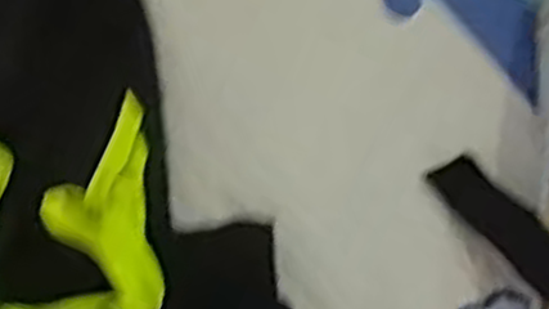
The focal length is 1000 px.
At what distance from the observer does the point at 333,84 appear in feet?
2.143

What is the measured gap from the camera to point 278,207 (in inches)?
25.30

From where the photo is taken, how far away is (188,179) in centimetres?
64.9

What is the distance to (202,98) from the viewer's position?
655 millimetres

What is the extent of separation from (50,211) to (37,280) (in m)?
0.040

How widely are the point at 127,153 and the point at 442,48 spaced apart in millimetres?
212

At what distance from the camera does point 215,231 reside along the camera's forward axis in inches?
25.10

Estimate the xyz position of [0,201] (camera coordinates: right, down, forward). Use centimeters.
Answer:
(-15.7, 2.7, 58.0)

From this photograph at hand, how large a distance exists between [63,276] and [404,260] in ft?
0.686

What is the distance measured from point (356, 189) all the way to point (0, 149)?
0.218 metres

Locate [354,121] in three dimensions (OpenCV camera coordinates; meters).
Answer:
(0.051, -0.021, 0.644)

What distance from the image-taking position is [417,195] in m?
0.632

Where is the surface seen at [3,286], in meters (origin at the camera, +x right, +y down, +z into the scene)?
(-0.155, 0.075, 0.575)

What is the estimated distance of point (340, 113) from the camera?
648 mm

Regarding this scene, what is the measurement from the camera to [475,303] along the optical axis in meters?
0.613

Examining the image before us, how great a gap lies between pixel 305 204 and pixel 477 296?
0.403ft

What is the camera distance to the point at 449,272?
0.622m

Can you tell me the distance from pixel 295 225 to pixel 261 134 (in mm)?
63
